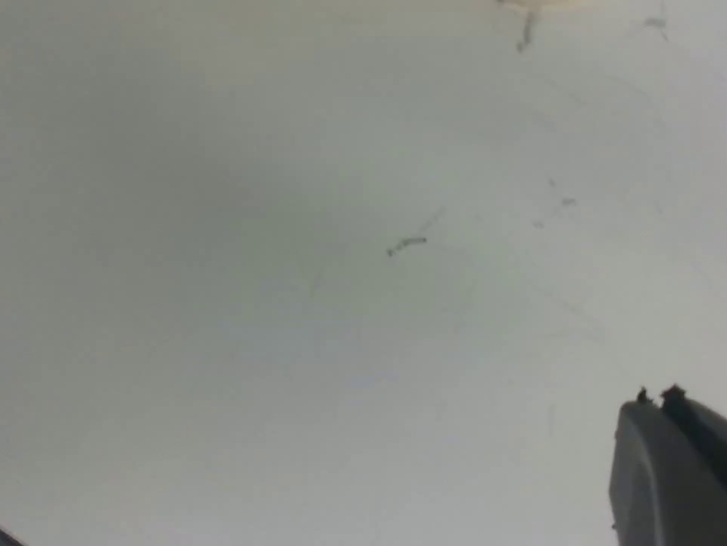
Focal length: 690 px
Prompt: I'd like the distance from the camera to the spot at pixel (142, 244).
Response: Its depth is about 0.322 meters.

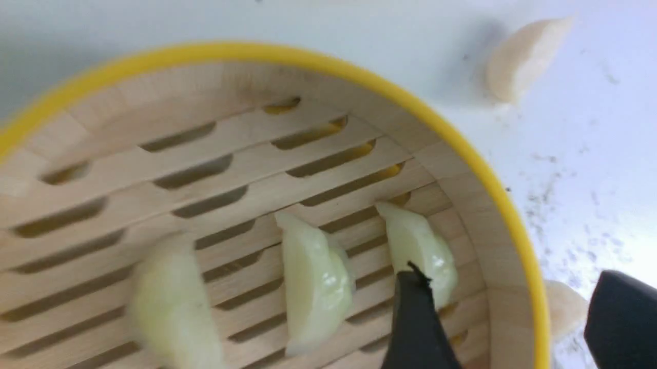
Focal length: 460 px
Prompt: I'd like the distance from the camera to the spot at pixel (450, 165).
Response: Its depth is about 0.208 meters.

